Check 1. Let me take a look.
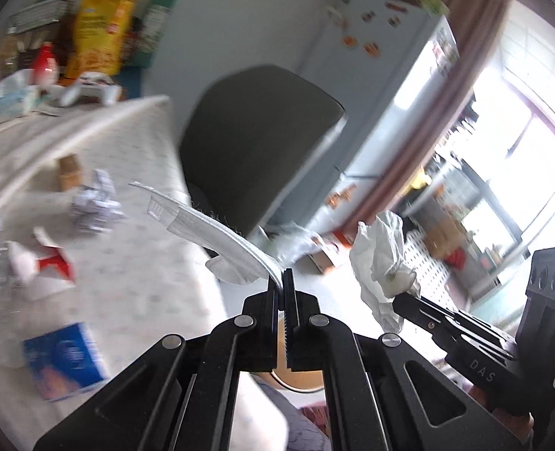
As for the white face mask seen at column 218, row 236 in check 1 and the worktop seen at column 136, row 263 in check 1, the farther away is the worktop.
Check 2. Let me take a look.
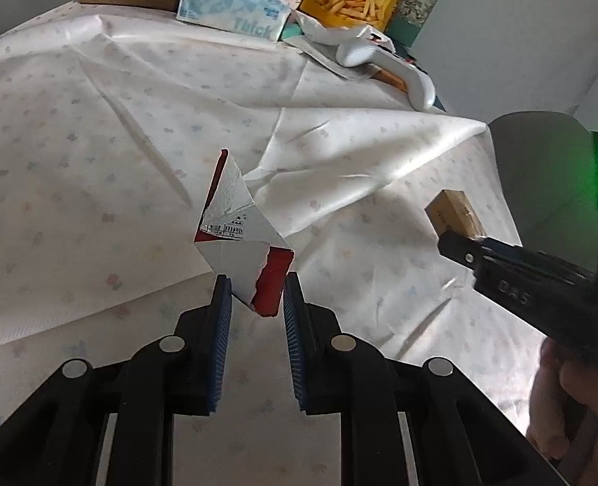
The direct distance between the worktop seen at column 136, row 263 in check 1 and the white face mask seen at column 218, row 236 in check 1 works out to 14 cm.
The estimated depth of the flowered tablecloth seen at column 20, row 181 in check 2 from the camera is 14 cm.
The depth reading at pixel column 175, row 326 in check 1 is 18 cm.
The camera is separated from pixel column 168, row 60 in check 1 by 67 cm.
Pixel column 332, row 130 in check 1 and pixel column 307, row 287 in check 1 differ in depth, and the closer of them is pixel column 332, row 130 in check 1.
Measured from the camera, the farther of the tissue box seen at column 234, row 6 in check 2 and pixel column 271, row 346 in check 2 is the tissue box seen at column 234, row 6 in check 2.
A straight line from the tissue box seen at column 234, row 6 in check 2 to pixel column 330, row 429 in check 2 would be 42 cm long.
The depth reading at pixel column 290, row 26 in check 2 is 41 cm.
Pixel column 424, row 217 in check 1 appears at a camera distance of 251 cm.
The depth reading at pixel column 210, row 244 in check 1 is 13 cm.
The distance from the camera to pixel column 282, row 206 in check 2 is 19 cm.
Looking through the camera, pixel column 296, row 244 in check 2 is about 19 cm away.
